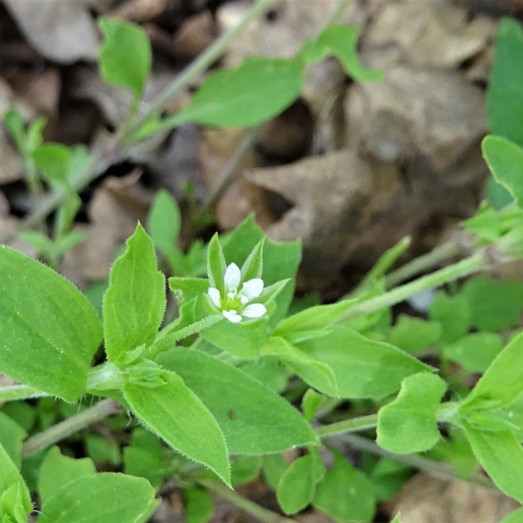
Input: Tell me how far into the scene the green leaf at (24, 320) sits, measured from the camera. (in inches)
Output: Approx. 4.5 in.
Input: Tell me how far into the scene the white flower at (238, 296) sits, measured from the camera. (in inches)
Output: Approx. 4.3 in.
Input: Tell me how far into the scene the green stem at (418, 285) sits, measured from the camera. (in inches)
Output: Approx. 5.7 in.
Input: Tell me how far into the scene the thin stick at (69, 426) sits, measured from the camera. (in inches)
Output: Approx. 5.5 in.
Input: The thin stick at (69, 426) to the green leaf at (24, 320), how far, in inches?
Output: Approx. 1.3 in.
